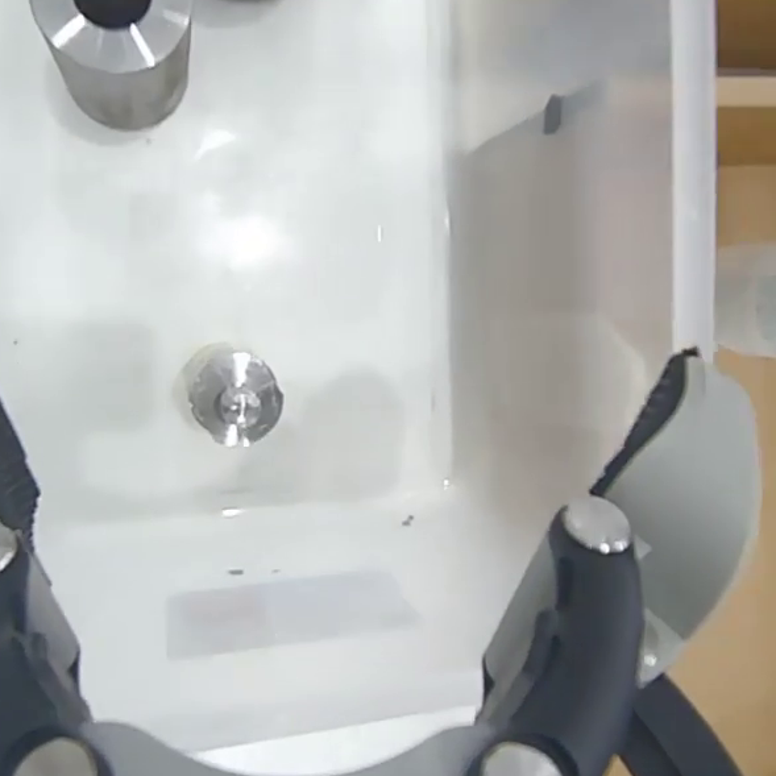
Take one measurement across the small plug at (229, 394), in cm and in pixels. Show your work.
Physical size ≈ 2.4 cm
Endpoints: (199, 425), (263, 361)
Size in the image = √((263 - 199)² + (425 - 361)²) = 91 px
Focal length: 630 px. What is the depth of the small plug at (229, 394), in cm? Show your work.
Distance from the camera = focal length · physical size / size in the image = 630 · 2.4 / 91 = 16.6 cm
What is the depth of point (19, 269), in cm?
19.4
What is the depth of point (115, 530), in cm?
20.9
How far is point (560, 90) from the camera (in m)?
0.17
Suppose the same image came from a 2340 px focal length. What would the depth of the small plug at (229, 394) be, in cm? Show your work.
Distance from the camera = focal length · physical size / size in the image = 2340 · 2.4 / 91 = 61.7 cm
